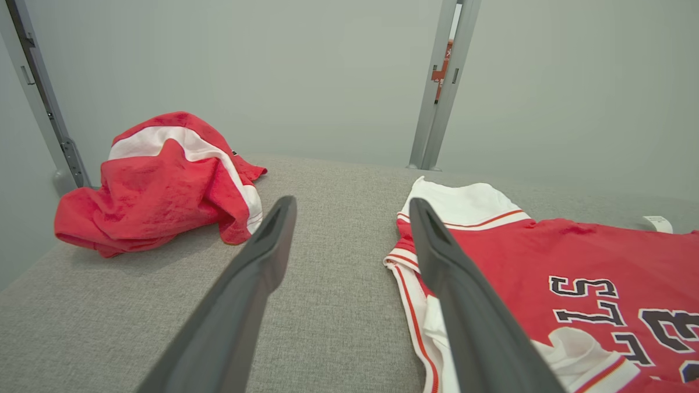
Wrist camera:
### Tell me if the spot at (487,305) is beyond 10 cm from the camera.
no

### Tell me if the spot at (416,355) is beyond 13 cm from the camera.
yes

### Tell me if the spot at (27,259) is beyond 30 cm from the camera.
yes

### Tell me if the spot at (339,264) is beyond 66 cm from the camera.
no

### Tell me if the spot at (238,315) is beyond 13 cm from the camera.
no

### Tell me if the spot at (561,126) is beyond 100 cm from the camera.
no

